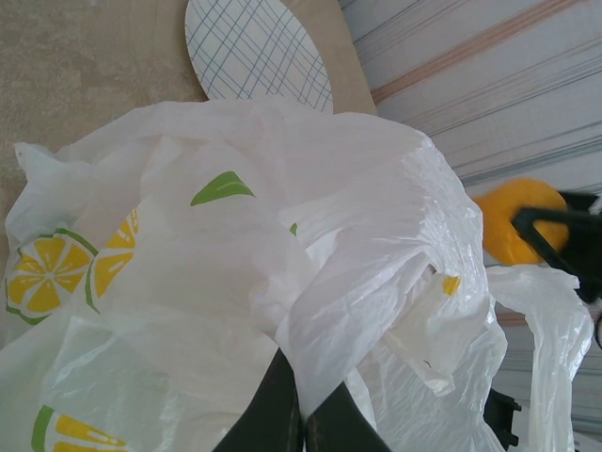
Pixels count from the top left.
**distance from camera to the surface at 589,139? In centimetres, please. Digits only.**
57.6

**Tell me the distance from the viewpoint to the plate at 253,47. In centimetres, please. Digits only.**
48.4

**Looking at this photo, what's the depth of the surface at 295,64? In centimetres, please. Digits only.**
54.0

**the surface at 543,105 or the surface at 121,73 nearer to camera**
surface at 121,73

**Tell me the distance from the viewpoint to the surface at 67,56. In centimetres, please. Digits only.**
31.7

